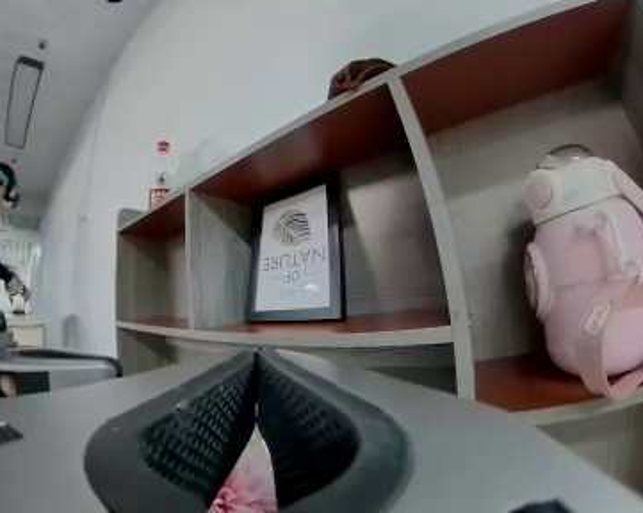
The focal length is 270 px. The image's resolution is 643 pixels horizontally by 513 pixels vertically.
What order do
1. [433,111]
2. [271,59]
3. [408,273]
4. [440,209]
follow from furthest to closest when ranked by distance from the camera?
[271,59] > [408,273] > [433,111] > [440,209]

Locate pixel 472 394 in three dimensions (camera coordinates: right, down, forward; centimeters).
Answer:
(11.4, 10.2, 19.0)

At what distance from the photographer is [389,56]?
33.6 centimetres

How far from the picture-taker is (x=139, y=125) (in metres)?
0.74

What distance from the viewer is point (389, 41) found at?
1.097ft

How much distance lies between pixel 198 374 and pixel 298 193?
1.147 feet

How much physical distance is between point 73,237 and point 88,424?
173.5 centimetres

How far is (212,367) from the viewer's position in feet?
0.29

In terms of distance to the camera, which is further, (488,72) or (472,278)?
(472,278)

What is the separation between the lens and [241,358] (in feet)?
0.32

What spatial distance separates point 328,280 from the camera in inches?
13.42

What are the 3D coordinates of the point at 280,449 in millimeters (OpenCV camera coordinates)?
(-12, 73, 93)

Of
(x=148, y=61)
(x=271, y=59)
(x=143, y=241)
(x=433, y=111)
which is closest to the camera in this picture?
(x=433, y=111)

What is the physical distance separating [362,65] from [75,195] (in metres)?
1.85

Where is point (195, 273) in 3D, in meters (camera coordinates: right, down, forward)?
(-0.174, 0.028, 0.349)

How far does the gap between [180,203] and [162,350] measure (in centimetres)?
38.2

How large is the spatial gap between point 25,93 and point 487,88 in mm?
2377

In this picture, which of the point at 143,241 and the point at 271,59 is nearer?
the point at 271,59

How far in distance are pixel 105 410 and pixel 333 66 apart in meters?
0.48

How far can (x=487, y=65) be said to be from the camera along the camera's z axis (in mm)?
208

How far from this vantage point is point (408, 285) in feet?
1.12

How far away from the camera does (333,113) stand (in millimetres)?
254

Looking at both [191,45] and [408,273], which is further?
[191,45]
